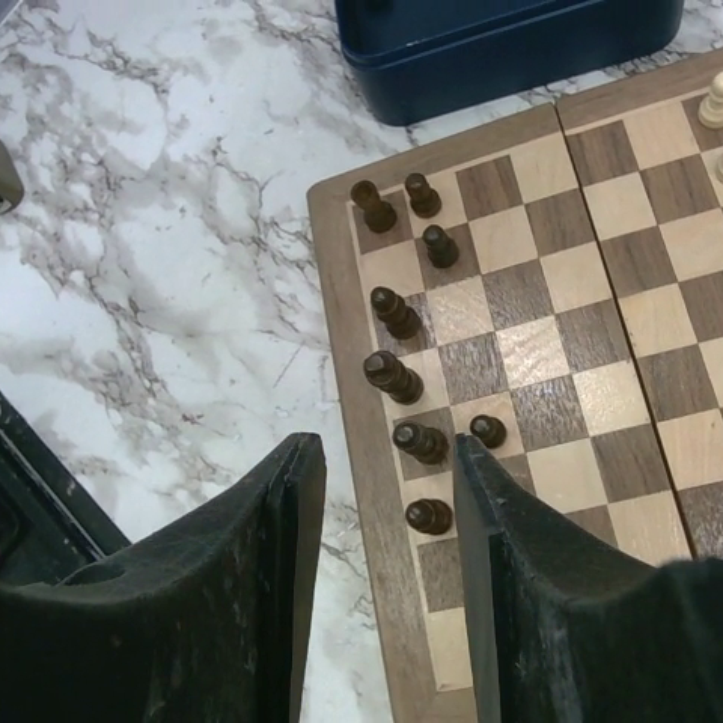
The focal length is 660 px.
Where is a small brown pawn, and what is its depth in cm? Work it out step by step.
Location: (375, 210)
Endpoints: (354, 184), (389, 230)
Size in pixels = √((389 − 354)² + (230 − 184)²) = 58 px
Physical size ≈ 3.1 cm
Distance = focal length × physical size / size in pixels = 660 × 3.1 / 58 = 35.3 cm
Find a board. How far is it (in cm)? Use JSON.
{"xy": [606, 335], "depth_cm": 30.7}
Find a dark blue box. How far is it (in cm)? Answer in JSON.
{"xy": [443, 53], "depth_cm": 34.0}
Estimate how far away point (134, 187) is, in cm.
43.8
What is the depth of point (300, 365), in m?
0.374
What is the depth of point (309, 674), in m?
0.331
